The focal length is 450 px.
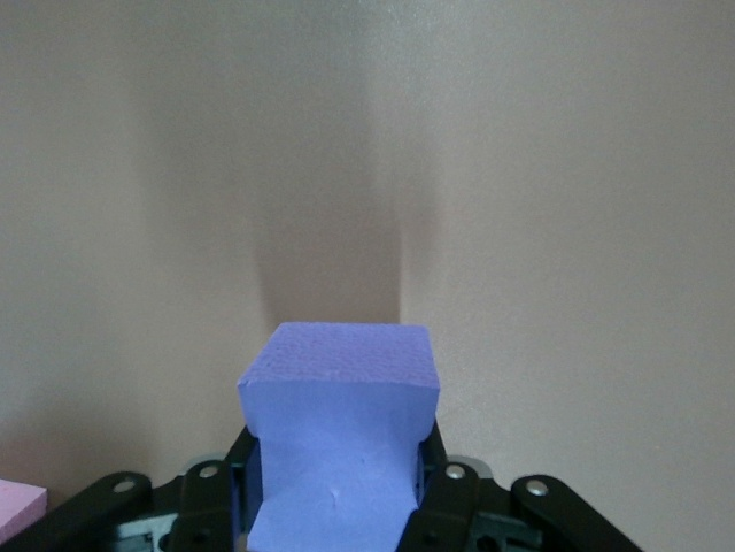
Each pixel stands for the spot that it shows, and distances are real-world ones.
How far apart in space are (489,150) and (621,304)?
10.4 centimetres

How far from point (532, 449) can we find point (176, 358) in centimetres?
19.9

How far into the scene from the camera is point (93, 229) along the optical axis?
0.745 feet

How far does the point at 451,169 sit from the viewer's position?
218 millimetres

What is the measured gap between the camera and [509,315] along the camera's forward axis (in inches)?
9.04

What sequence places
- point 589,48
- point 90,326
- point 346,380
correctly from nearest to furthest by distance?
point 346,380 < point 589,48 < point 90,326

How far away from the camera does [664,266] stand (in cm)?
22.4

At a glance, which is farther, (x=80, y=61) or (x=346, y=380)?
(x=80, y=61)

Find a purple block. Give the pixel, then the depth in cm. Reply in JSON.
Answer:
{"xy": [339, 443], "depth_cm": 13.2}

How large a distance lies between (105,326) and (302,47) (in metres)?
0.17

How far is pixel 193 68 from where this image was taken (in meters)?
0.21

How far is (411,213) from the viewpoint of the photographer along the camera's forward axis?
22.2 centimetres

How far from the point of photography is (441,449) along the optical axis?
0.429 feet

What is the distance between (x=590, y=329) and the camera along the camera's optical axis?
23.0 centimetres

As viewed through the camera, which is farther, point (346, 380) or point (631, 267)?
point (631, 267)

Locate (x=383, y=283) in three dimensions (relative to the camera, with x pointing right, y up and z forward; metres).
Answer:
(0.006, -0.001, 0.228)

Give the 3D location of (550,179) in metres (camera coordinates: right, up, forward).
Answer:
(0.088, 0.050, 0.218)

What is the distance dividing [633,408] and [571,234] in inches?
3.99
